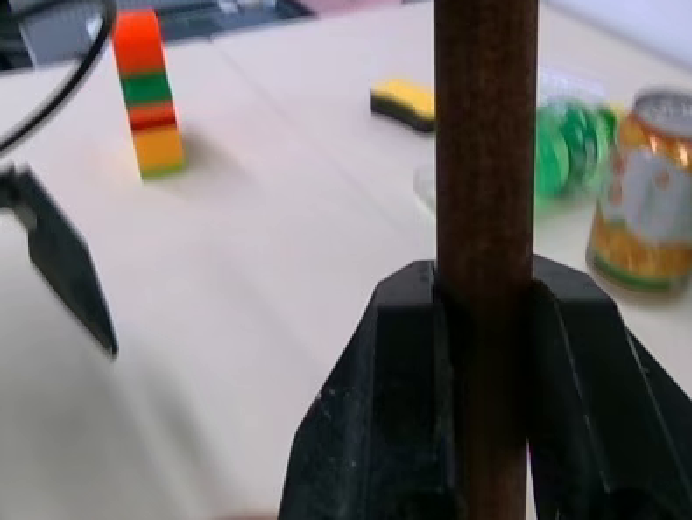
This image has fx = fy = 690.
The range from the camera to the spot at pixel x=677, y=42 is 0.67 m.
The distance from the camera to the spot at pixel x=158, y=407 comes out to 0.35 m.
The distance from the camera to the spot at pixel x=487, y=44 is 0.08 m.
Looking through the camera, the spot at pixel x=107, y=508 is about 0.31 m away.
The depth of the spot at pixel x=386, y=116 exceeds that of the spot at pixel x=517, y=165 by 0.51 m.
